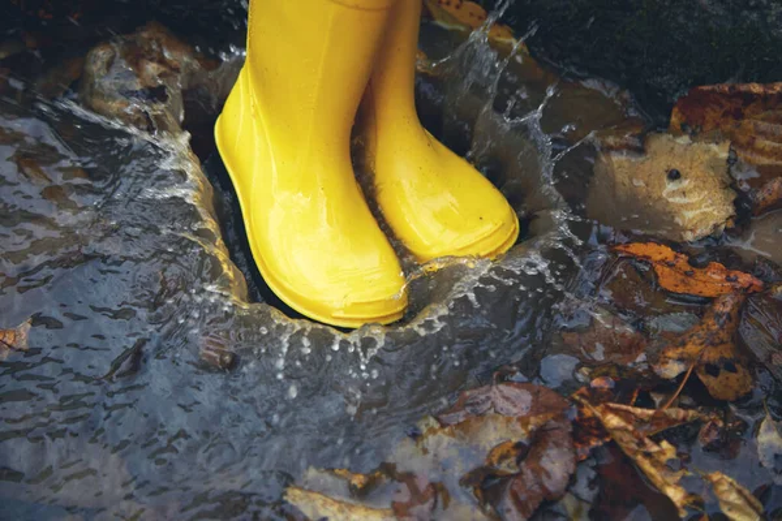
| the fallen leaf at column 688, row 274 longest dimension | 9 cm |
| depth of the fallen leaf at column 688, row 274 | 67 cm |
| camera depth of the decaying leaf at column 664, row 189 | 73 cm |
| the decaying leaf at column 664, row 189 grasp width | 10 cm |
